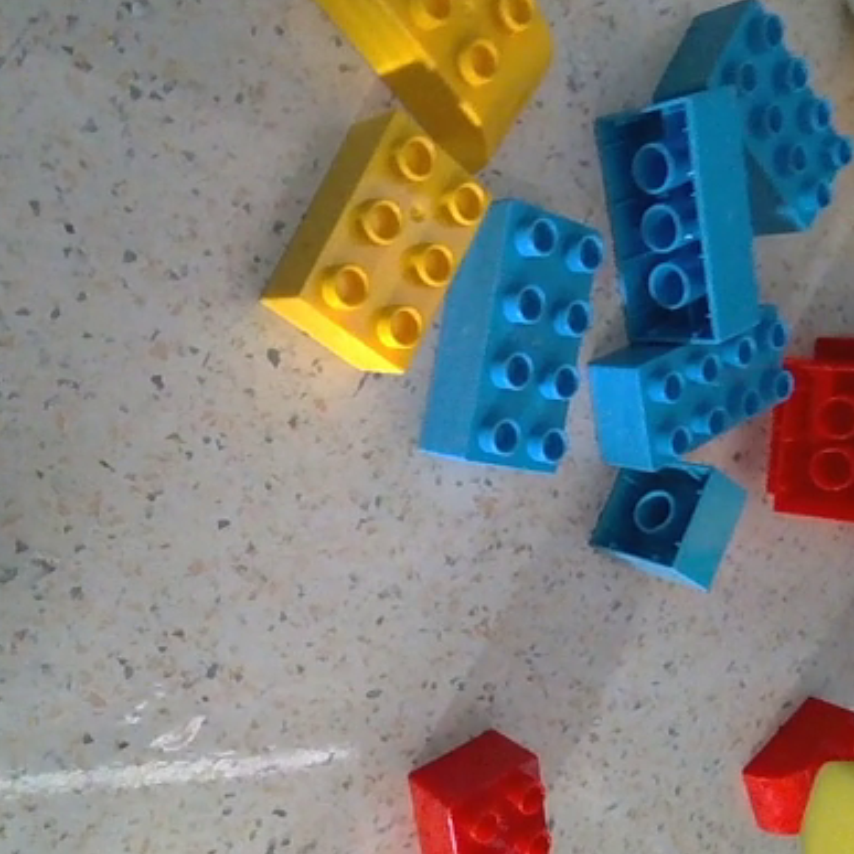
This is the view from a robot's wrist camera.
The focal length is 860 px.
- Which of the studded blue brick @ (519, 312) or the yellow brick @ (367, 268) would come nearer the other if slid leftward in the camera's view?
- The studded blue brick
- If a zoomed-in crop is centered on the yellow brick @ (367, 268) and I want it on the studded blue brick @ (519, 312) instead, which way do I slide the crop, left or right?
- Right
